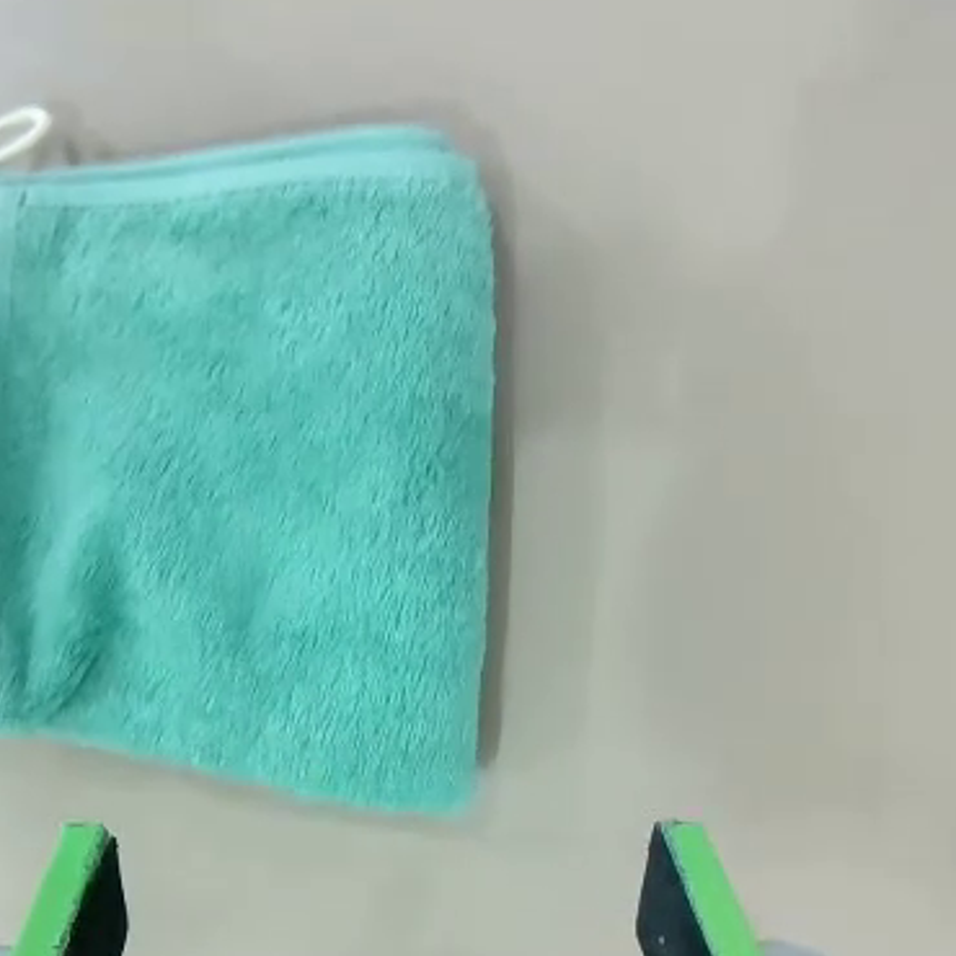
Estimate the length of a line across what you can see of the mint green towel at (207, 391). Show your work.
Physical size ≈ 18.2 cm
Opposite edges: (197, 765), (215, 150)
Size in the image = √((215 − 197)² + (765 − 150)²) = 615 px
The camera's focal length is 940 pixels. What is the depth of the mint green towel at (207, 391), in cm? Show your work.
Depth = focal length × physical size ÷ size in the image = 940 × 18.2 ÷ 615 = 27.8 cm
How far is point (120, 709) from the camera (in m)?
0.29
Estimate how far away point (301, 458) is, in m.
0.25
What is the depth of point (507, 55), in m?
0.21
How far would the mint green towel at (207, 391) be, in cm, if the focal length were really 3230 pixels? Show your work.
Depth = focal length × physical size ÷ size in the image = 3230 × 18.2 ÷ 615 = 95.6 cm
